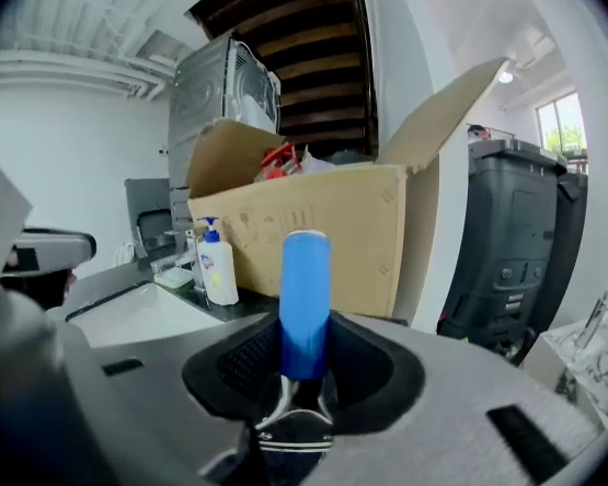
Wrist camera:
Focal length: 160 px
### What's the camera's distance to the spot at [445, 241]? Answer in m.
0.390 metres

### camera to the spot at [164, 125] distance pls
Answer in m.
1.573 metres

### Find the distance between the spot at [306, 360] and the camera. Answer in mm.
91 millimetres

